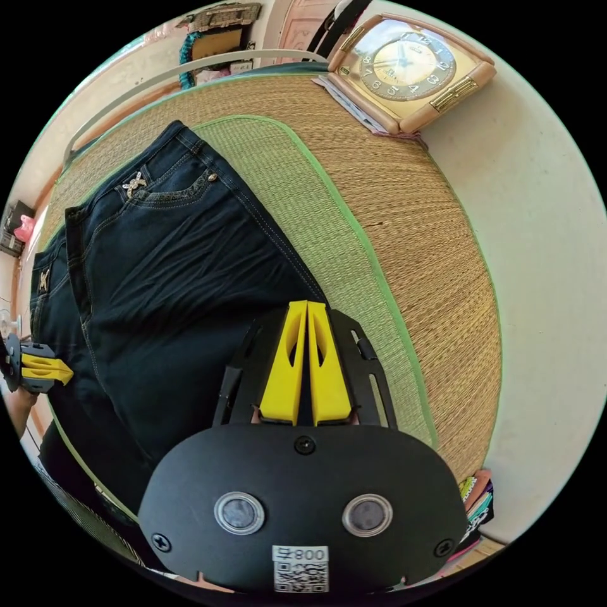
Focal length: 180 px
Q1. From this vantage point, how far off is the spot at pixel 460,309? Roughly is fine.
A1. 197 mm

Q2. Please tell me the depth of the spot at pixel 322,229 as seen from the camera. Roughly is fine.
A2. 162 mm

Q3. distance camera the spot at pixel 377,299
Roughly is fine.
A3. 169 mm

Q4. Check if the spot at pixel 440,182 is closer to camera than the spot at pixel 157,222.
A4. No

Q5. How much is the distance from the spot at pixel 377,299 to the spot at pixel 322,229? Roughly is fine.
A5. 89 mm

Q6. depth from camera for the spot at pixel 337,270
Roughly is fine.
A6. 162 mm

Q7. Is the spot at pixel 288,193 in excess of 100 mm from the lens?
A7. Yes

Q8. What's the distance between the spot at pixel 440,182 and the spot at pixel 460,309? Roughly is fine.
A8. 237 mm

